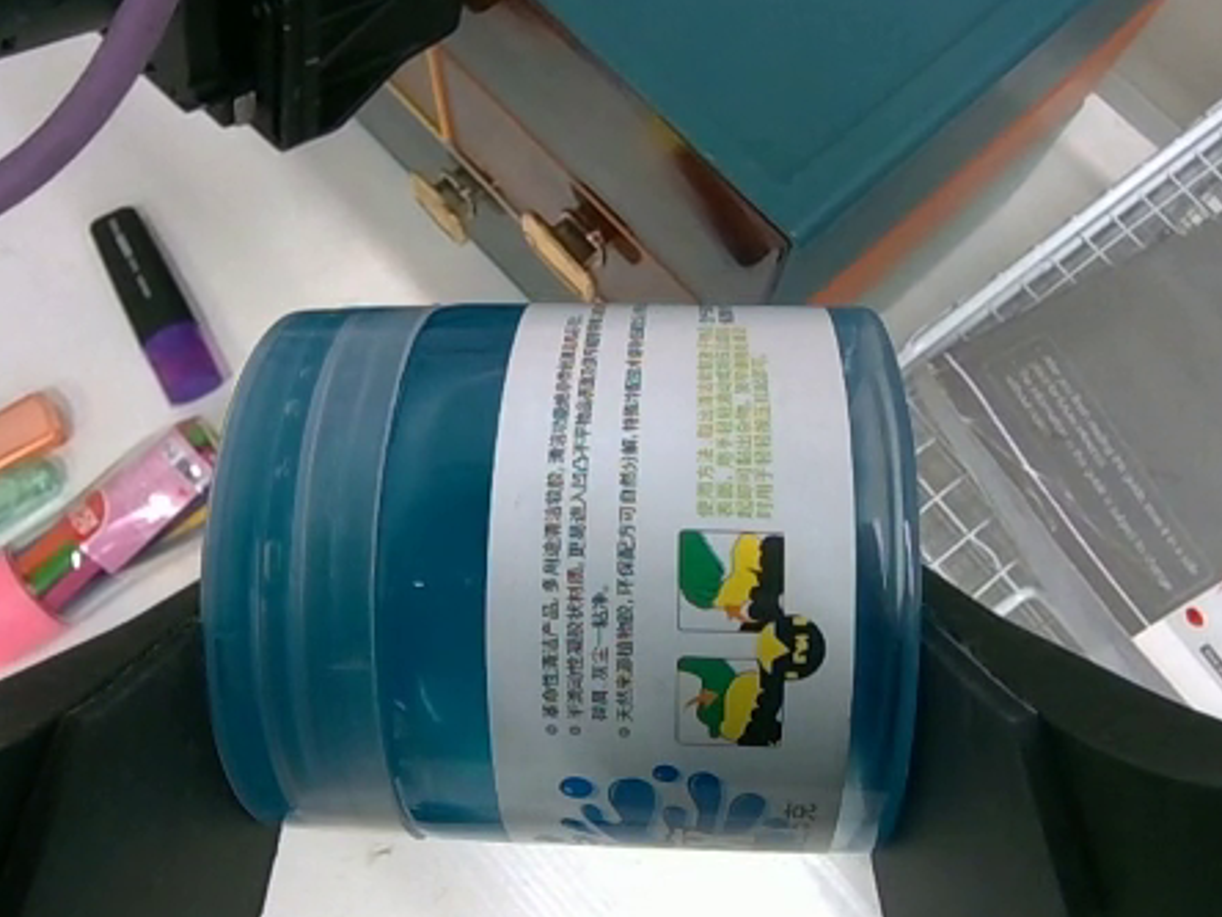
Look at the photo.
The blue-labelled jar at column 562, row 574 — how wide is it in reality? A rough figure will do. about 67 mm
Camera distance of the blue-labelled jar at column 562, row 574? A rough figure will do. about 98 mm
